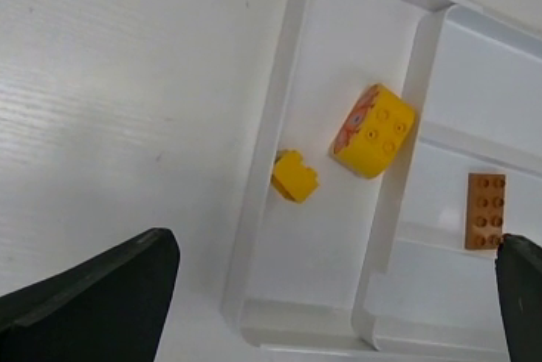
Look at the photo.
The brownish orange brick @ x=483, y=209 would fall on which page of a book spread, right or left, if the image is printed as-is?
right
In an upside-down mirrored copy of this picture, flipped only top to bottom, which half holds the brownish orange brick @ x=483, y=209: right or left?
right
